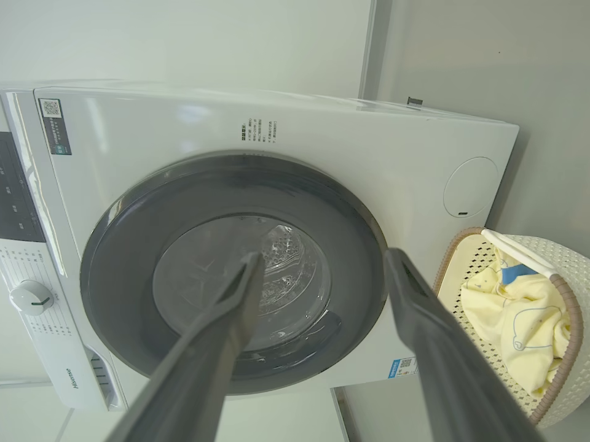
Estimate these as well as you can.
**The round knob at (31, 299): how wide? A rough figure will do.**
About 5 centimeters.

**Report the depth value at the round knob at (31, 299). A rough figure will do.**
Roughly 44 centimeters.

